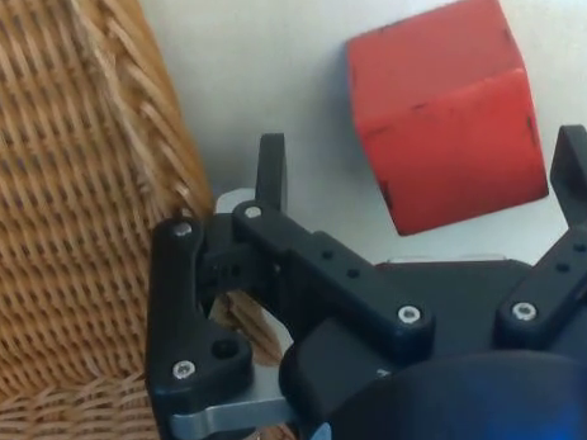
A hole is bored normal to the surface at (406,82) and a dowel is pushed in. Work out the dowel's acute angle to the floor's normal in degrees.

89

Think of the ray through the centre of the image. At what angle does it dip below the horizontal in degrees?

48

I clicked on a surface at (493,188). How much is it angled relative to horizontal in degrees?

1

